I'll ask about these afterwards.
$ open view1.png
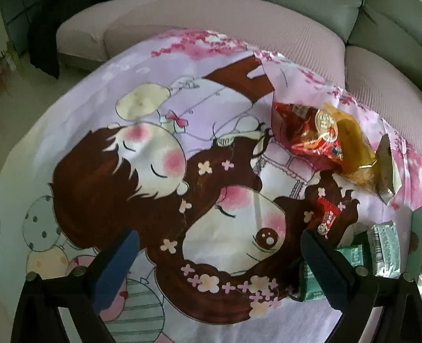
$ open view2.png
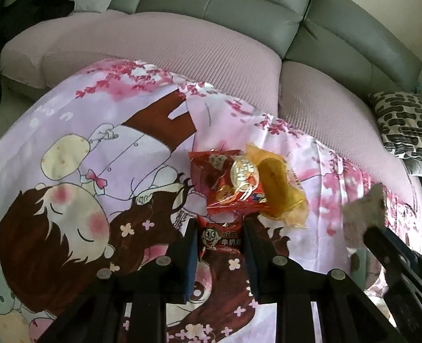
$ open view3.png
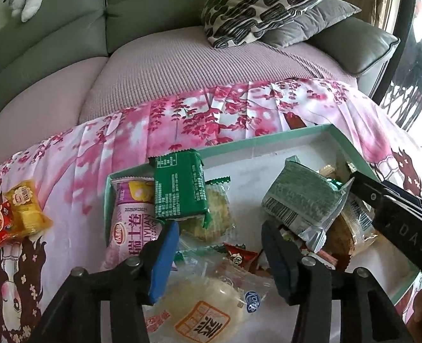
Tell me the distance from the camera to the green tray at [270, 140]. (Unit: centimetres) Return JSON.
{"result_cm": 21.7}
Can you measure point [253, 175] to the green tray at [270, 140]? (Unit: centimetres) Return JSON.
{"result_cm": 4.6}
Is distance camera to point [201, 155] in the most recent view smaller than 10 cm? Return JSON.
{"result": false}
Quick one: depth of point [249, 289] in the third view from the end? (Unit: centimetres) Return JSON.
{"result_cm": 13.4}
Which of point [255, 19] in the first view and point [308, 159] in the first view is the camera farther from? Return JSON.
{"result": "point [255, 19] in the first view"}
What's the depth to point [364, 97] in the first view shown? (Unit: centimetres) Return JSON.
{"result_cm": 30.6}
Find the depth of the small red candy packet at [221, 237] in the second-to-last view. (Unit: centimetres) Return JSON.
{"result_cm": 11.2}
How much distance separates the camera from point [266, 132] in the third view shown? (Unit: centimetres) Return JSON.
{"result_cm": 25.4}
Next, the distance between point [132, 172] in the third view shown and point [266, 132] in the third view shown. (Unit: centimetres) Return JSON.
{"result_cm": 17.8}
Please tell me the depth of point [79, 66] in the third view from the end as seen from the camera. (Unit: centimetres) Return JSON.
{"result_cm": 70.5}
